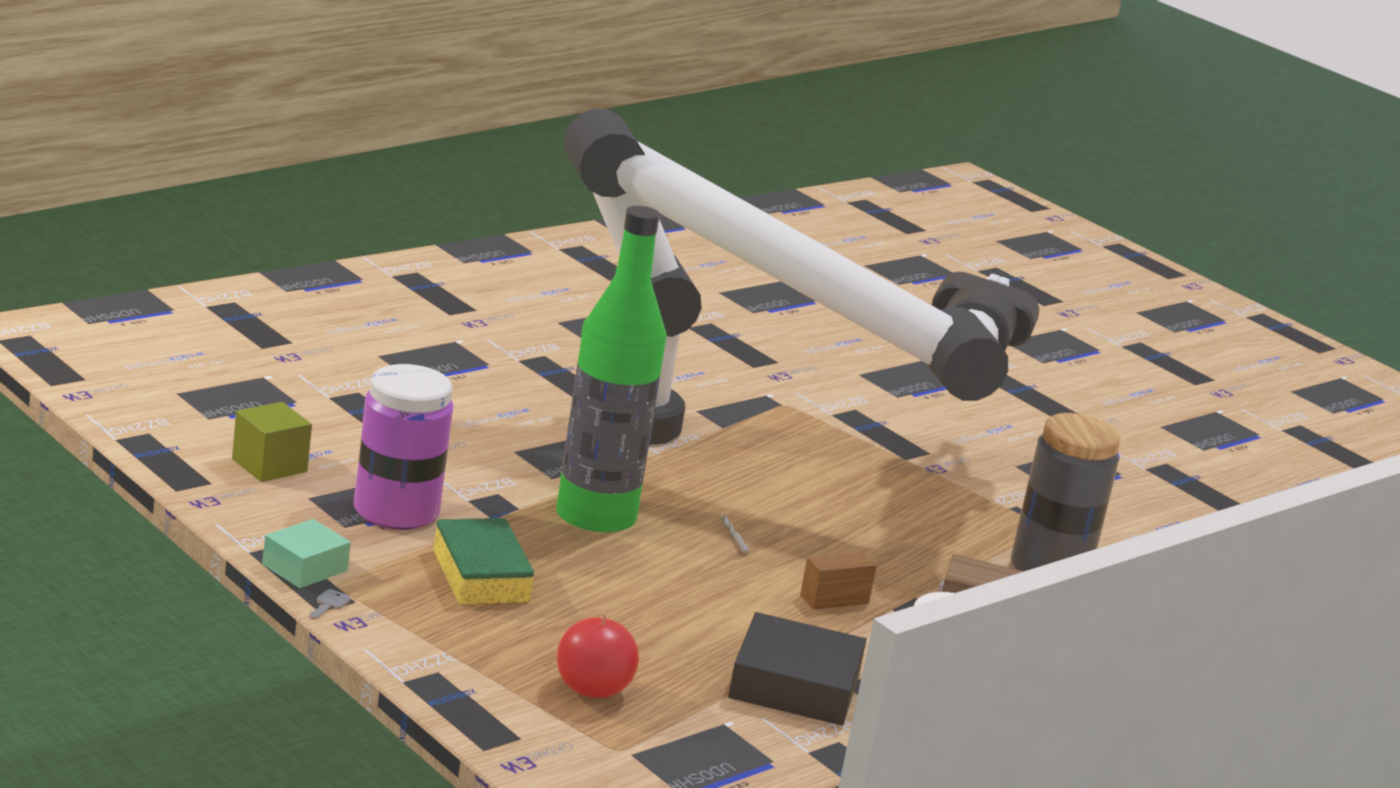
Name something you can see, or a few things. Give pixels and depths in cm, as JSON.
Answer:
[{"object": "jar", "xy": [404, 447], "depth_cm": 224.3}, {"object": "bottle", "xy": [615, 390], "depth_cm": 227.9}]

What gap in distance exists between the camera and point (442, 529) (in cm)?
223.0

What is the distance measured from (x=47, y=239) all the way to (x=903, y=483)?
8.043 ft

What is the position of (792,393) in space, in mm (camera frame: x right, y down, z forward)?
(97, -1, 2689)

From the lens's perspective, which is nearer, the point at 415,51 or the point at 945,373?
the point at 945,373

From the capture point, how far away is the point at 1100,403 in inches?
109.95

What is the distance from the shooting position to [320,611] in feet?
6.987

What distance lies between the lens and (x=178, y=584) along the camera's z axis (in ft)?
11.556

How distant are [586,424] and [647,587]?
6.30 inches

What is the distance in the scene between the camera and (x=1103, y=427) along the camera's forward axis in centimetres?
235.8

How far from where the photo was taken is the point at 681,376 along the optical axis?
2685mm

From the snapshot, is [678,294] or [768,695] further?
[678,294]

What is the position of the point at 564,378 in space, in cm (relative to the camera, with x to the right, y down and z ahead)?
(-14.0, -1.6, 263.5)

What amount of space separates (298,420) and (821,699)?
0.575 meters

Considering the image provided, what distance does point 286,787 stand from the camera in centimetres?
312.3

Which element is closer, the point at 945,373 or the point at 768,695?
the point at 768,695

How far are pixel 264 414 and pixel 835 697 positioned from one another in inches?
24.14

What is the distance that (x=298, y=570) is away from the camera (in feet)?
7.085
